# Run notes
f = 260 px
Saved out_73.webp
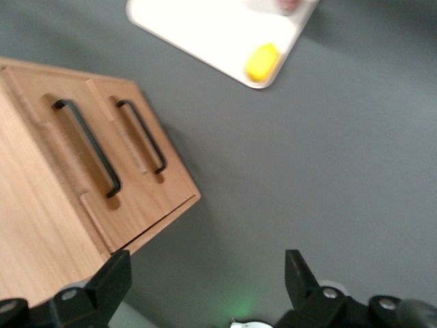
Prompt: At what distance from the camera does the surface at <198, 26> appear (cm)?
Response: approx. 58.7 cm

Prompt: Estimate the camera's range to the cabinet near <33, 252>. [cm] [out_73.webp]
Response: approx. 38.1 cm

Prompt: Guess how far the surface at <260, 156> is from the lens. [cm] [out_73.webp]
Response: approx. 60.9 cm

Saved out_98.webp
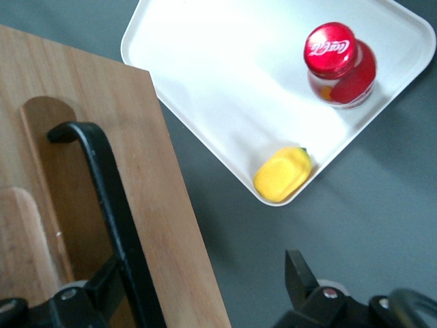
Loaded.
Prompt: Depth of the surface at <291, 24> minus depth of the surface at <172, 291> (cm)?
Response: approx. 15.0 cm

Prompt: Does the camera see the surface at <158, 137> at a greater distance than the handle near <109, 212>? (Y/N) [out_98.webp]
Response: Y

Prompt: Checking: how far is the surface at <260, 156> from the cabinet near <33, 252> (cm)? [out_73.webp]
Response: approx. 45.4 cm

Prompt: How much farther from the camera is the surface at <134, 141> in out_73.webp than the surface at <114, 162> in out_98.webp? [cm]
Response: 40.6 cm

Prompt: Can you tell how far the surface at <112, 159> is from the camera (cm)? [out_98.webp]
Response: approx. 13.5 cm

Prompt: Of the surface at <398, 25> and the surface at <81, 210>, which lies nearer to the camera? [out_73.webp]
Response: the surface at <81, 210>

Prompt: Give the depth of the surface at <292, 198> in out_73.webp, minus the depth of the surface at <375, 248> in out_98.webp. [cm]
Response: 28.8 cm

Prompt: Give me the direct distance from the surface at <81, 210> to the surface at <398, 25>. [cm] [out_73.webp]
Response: approx. 62.1 cm

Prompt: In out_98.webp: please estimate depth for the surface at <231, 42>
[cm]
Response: approx. 36.9 cm

